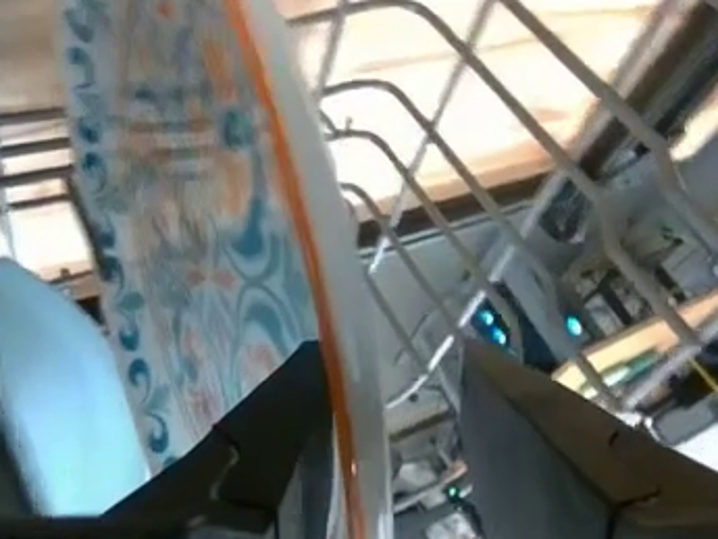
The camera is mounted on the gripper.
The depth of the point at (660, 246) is 3.75 meters.
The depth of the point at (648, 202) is 3.57 meters.
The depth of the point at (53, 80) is 0.23 meters.
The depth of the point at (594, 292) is 3.73 meters.
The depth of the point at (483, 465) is 0.09 meters.
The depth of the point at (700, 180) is 3.57 meters.
